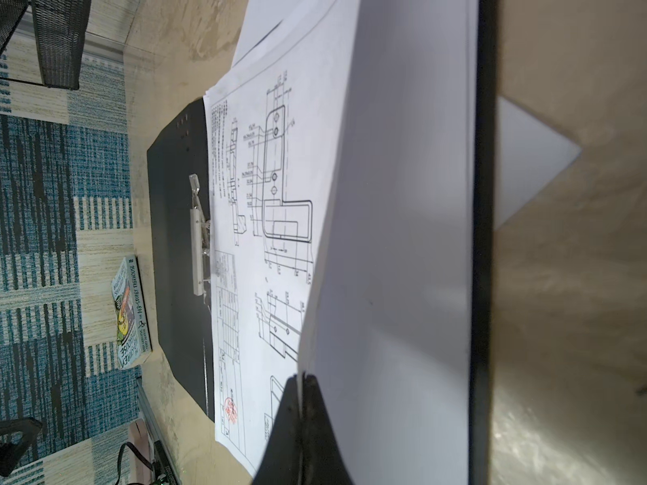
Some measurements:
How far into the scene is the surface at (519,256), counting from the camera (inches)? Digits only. 3.6
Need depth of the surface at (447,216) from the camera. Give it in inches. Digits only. 4.0
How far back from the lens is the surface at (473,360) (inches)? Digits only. 4.0
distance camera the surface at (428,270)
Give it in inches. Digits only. 4.2
